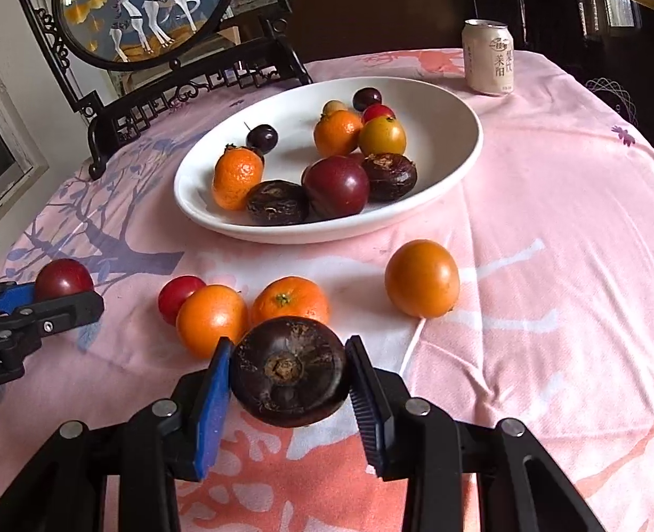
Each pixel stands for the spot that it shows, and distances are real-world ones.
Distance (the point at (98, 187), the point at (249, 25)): 972 mm
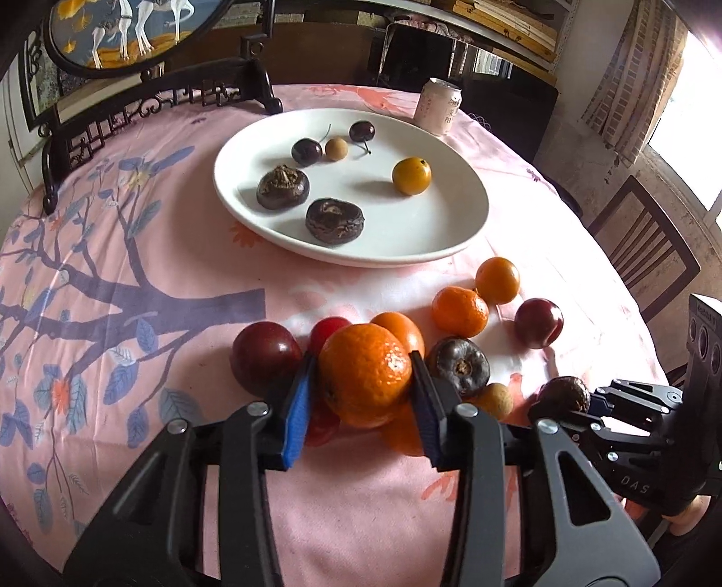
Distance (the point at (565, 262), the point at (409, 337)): 252 mm
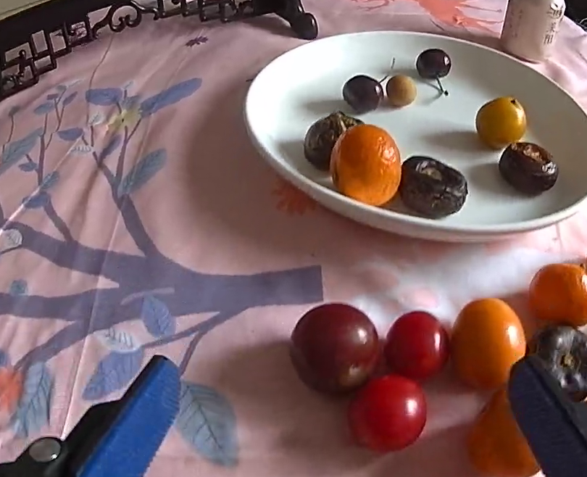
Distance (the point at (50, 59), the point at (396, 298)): 430 mm
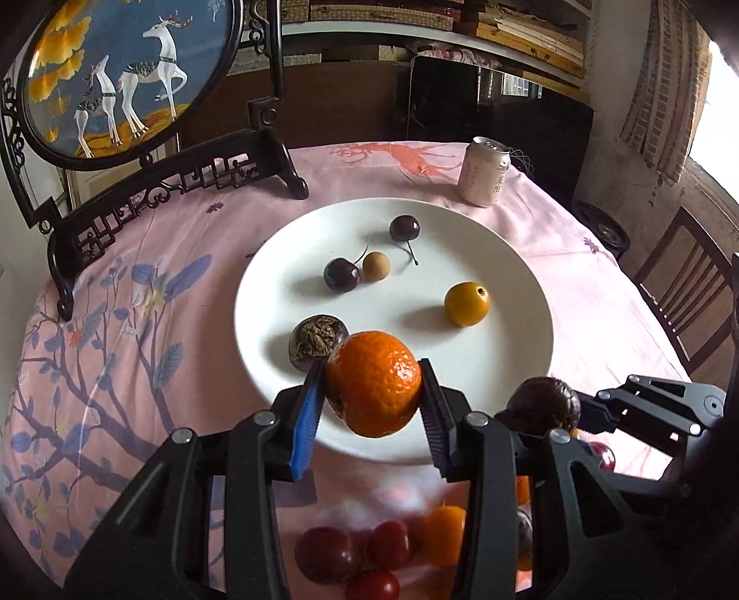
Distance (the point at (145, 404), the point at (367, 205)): 287 mm
